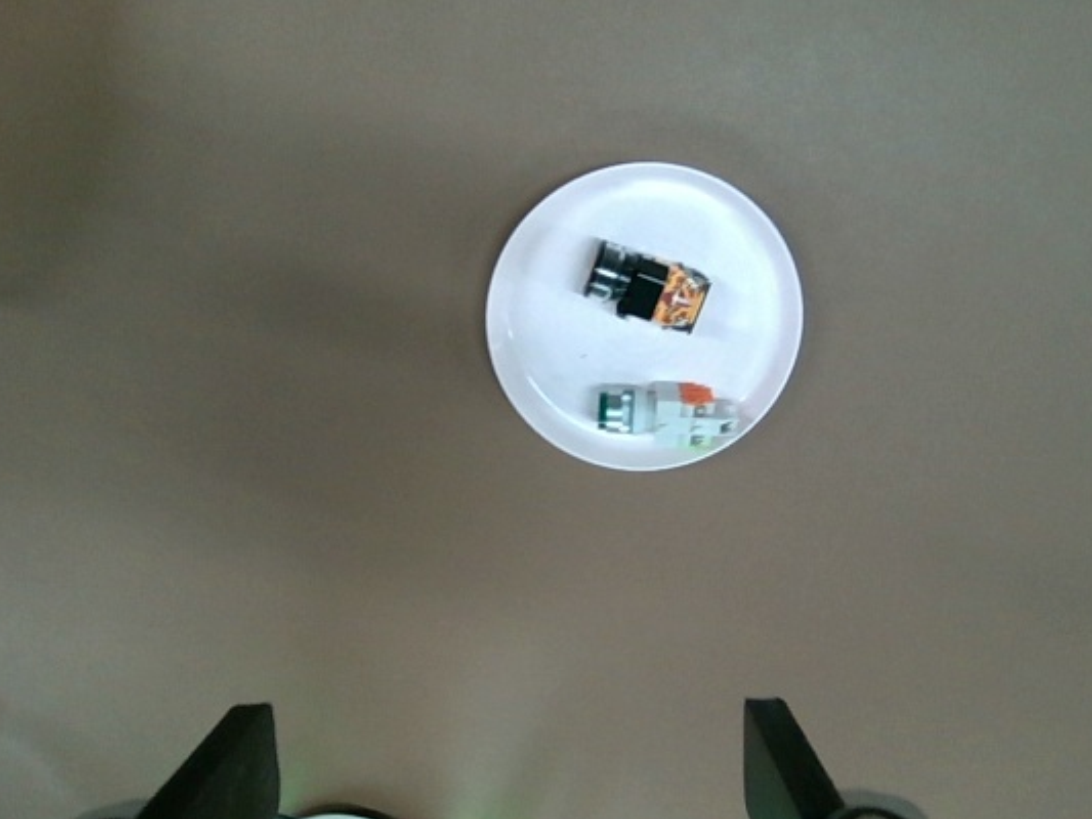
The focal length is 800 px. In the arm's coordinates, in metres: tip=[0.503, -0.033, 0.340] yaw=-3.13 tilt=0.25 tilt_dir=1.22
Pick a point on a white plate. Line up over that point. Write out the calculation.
White plate: pixel (560, 342)
Going straight down, the gripper lands at: (588, 332)
Gap right in the image ~ -0.017 m
Gap up in the image ~ -0.007 m
Image right, in the arm's axes = (cos(yaw), sin(yaw)) = (cos(-3.13), sin(-3.13)) = (-1.000, -0.012)
Image up, in the arm's axes = (-sin(yaw), cos(yaw)) = (0.012, -1.000)
Move = gap right * image right + gap up * image up = -0.017 * (-1.000, -0.012) + (-0.007) * (0.012, -1.000) = (0.017, 0.007) m
New position = tip + move = (0.503, -0.033) + (0.017, 0.007) = (0.520, -0.026) m
Distance to move = sqrt(0.017**2 + 0.007**2) = 0.018 m
Lined up before the move (within 0.02 m)? 0.018 < 0.02, so yes
